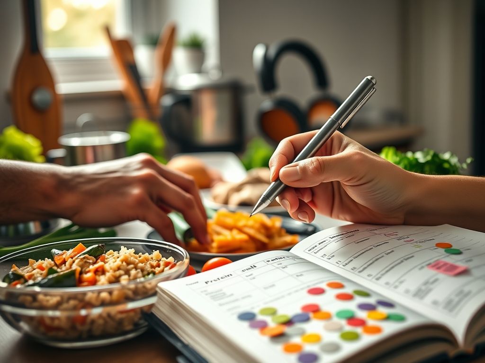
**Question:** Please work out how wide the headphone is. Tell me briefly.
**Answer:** The width of the headphone is 0.5ft.

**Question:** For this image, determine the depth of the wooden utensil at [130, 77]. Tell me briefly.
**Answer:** The depth of the wooden utensil at [130, 77] is 6.2ft.

